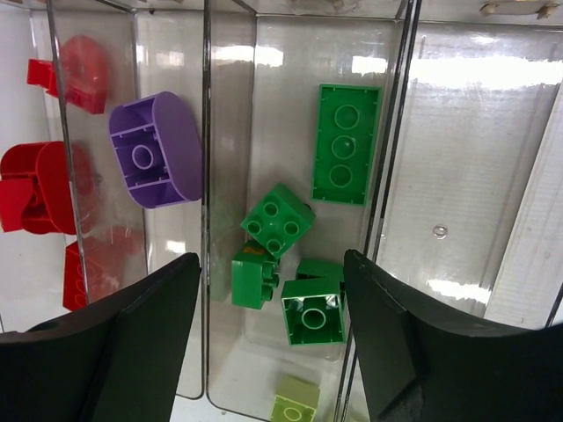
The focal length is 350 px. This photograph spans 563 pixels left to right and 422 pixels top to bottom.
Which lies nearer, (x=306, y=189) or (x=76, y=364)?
(x=76, y=364)

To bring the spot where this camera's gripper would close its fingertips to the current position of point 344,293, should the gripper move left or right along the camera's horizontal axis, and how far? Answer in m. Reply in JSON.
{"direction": "right", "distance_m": 0.040}

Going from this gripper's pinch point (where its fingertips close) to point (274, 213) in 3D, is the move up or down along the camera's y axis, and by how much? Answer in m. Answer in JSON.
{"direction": "up", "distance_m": 0.019}

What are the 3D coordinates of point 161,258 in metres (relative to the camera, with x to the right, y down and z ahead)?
(-0.092, 0.034, 0.261)

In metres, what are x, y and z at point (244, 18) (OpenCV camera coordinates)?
(-0.020, -0.099, 0.175)

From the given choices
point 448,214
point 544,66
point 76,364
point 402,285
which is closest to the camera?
point 76,364

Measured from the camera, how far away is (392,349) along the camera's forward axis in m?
0.084

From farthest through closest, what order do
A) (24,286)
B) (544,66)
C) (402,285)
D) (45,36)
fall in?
(24,286), (45,36), (544,66), (402,285)

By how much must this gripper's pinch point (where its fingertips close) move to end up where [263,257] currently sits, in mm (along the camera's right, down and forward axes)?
(-7, 7, 60)

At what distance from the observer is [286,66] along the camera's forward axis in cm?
19.5

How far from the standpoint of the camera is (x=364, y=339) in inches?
4.46

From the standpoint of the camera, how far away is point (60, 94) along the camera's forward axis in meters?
0.169

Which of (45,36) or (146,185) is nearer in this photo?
(146,185)

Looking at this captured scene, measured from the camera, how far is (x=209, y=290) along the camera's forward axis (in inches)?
7.18

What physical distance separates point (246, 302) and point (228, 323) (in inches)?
1.51

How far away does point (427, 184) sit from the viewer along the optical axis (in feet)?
0.644

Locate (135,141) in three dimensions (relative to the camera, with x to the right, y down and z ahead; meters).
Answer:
(-0.080, -0.040, 0.189)

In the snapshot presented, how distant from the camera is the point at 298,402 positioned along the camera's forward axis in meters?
0.244

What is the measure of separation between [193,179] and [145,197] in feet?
0.097

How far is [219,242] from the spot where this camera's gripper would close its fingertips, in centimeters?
4.7

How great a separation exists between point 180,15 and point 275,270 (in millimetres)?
167

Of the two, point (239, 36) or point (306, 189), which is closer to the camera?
point (239, 36)

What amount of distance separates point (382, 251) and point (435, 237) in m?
0.032

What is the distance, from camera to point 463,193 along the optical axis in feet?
0.634

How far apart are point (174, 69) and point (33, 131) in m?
0.128

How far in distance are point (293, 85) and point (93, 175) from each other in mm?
125

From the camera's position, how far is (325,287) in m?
0.188
